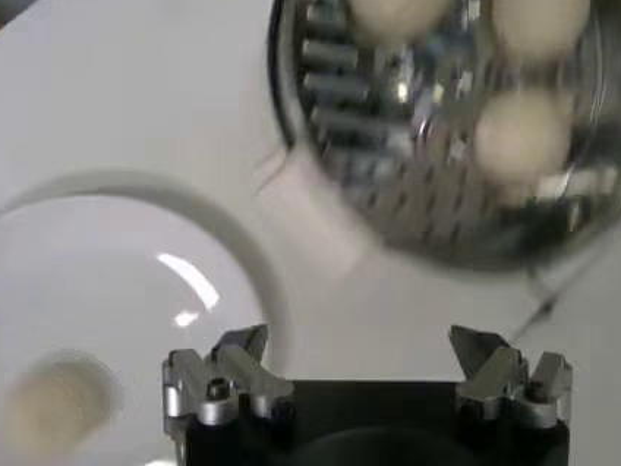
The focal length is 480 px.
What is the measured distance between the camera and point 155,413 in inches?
19.70

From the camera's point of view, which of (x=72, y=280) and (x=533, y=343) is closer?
(x=72, y=280)

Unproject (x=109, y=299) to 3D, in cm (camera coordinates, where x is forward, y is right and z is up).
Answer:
(47.4, -19.3, -6.4)

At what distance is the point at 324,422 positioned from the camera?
0.481 feet

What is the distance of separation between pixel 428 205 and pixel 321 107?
4.45 inches

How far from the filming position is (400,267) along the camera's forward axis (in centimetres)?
53.5

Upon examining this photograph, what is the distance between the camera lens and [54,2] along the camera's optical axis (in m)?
0.437

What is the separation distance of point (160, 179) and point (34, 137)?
11.5 cm

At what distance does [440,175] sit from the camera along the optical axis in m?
0.372

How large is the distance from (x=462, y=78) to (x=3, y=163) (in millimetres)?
407

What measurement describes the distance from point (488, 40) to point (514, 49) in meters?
0.022

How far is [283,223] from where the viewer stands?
501mm

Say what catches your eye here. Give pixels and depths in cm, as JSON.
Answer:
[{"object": "plate", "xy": [84, 339], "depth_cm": 47.5}, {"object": "steamer", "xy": [479, 98], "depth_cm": 37.0}]

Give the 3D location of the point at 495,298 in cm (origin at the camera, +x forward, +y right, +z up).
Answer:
(56.4, 22.2, -7.8)

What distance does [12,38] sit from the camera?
1.424 ft

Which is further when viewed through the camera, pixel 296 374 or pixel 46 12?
pixel 296 374

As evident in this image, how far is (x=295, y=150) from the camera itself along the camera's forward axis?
1.065 ft

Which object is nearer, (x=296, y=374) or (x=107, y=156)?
(x=107, y=156)
